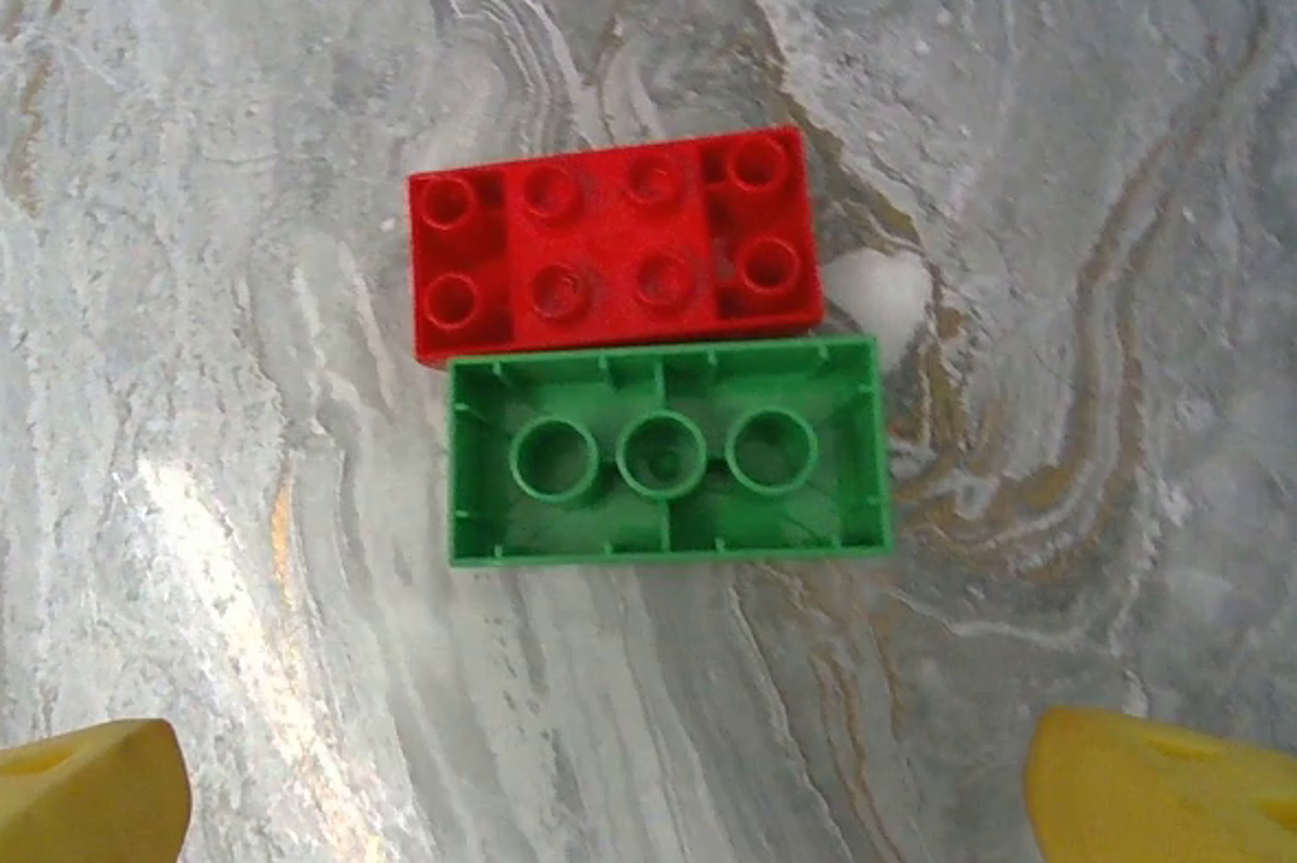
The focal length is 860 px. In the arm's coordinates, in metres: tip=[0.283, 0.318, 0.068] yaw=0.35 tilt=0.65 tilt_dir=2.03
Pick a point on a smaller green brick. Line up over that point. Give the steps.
Smaller green brick: at (710, 450)
Going straight down, the gripper lands at: (633, 707)
Error right in the image ~ 0.014 m
Error up in the image ~ 0.039 m
Image right, in the arm's axes = (cos(yaw), sin(yaw)) = (cos(0.35), sin(0.35)) = (0.939, 0.343)
Image up, in the arm's axes = (-sin(yaw), cos(yaw)) = (-0.343, 0.939)
Move = error right * image right + error up * image up = 0.014 * (0.939, 0.343) + 0.039 * (-0.343, 0.939) = (0.000, 0.041) m
Target = tip + move = (0.283, 0.318) + (0.000, 0.041) = (0.283, 0.359) m
Length of the move = sqrt(0.000**2 + 0.041**2) = 0.041 m
Already lined up (within 0.02 m)? 0.041 >= 0.02, so no
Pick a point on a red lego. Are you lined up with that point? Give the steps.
Red lego: at (656, 242)
Going straight down, the gripper lands at: (633, 707)
Error right in the image ~ 0.007 m
Error up in the image ~ 0.072 m
Image right, in the arm's axes = (cos(yaw), sin(yaw)) = (cos(0.35), sin(0.35)) = (0.939, 0.343)
Image up, in the arm's axes = (-sin(yaw), cos(yaw)) = (-0.343, 0.939)
Move = error right * image right + error up * image up = 0.007 * (0.939, 0.343) + 0.072 * (-0.343, 0.939) = (-0.018, 0.070) m
Target = tip + move = (0.283, 0.318) + (-0.018, 0.070) = (0.265, 0.388) m
Length of the move = sqrt((-0.018)**2 + 0.070**2) = 0.072 m
Lined up (within 0.02 m)? 0.072 >= 0.02, so no
